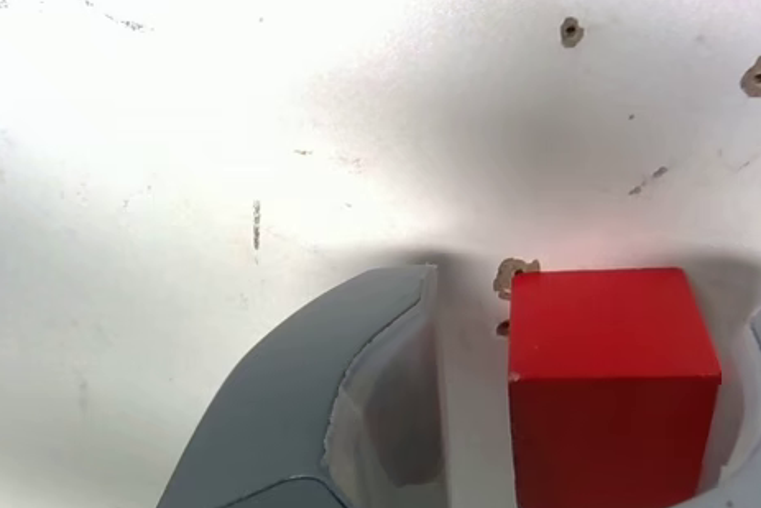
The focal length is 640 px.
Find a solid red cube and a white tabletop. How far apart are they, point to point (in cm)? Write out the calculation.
Solid red cube: pixel (615, 390), depth ≈ 11.8 cm
White tabletop: pixel (104, 350), depth ≈ 18.3 cm
Gap across the image ≈ 12.7 cm
Depth gap = 18.3 - 11.8 = 6.5 cm
Straight-line distance = sqrt(gap across the image^2 + depth gap^2) = sqrt(12.7^2 + 6.5^2) = 14.3 cm
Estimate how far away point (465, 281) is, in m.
0.157
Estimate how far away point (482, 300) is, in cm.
15.9
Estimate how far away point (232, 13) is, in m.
0.127
